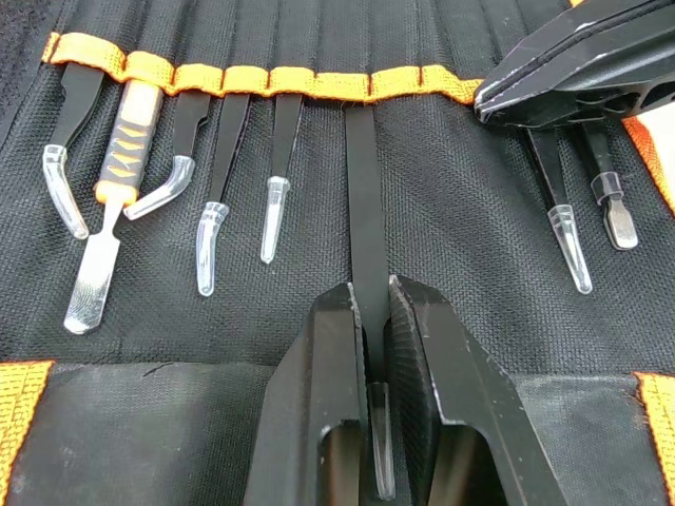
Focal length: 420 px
> Range to the slim black metal tweezer @ (363, 200)? (Unit: metres) Answer in JSON.
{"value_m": 0.118}
> I need the actual distance from the slim black metal tweezer @ (363, 200) to point (93, 82), not the on-screen one. (Unit: metres) Answer in JSON.
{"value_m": 0.086}
> Report the depth value at point (476, 316). (Unit: metres) Answer in JSON.
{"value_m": 0.108}
> I'm wondering how far point (188, 451) is from point (643, 263). (Unit: metres) Answer in JSON.
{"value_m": 0.131}
> Camera distance of point (85, 222)? (Unit: metres) Answer in JSON.
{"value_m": 0.107}
> From this vantage point, how far off is point (238, 198)? (Unit: metres) Answer in JSON.
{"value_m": 0.117}
> Which has more distance from the camera: point (188, 451) or point (266, 155)? Answer in JSON.
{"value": "point (266, 155)"}
